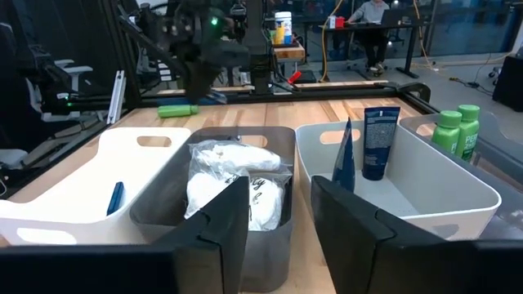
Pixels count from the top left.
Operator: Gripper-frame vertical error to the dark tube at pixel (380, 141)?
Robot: Down: 6 centimeters.
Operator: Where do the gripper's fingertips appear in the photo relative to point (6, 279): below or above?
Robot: Above.
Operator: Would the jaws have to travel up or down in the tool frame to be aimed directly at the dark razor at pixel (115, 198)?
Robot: Down.
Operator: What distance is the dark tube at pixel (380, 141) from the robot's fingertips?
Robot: Approx. 29 centimeters.
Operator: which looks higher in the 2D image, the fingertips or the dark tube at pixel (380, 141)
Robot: The dark tube at pixel (380, 141).
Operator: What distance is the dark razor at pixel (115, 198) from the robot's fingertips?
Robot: Approx. 32 centimeters.
